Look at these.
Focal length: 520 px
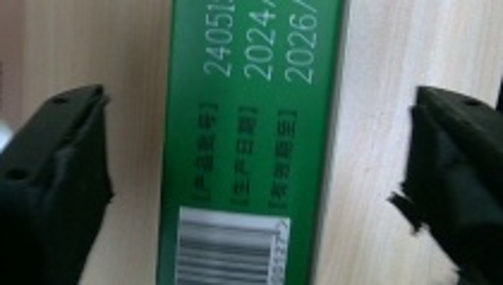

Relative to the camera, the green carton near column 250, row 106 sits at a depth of 4 inches.
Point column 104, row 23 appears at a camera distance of 8 inches.
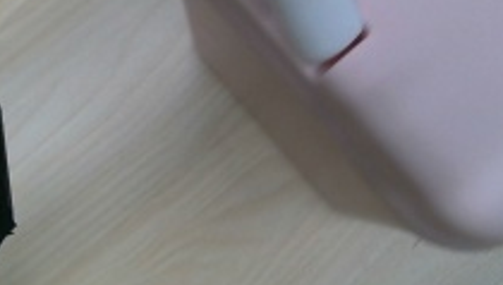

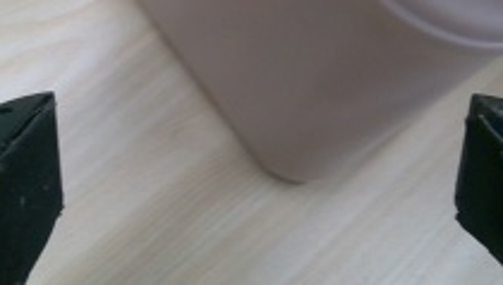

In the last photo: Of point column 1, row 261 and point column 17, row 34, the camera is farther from point column 17, row 34.
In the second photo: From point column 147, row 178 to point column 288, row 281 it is 4 inches.
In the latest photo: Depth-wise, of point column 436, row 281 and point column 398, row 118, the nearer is point column 398, row 118.
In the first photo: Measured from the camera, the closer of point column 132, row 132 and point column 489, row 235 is point column 489, row 235.
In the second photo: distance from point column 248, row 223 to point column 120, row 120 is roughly 4 inches
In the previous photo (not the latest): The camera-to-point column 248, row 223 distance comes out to 11 inches.
